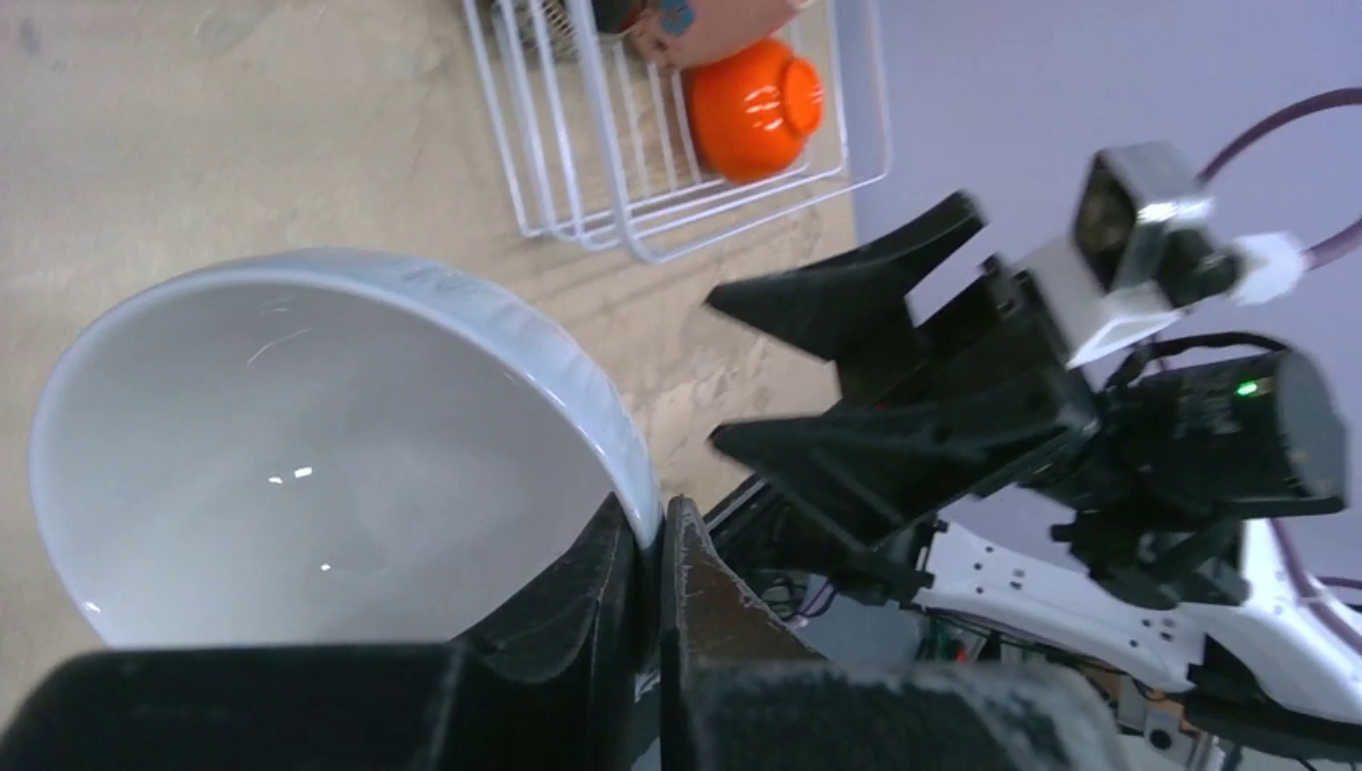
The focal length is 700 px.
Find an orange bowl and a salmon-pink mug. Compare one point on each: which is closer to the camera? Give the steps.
Orange bowl: at (754, 95), depth ≈ 47.4 cm
Salmon-pink mug: at (688, 32), depth ≈ 42.0 cm
Compare the depths: 42.0 < 47.4
Closer: salmon-pink mug
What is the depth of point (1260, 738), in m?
0.454
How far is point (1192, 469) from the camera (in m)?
0.273
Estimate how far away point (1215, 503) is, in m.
0.281
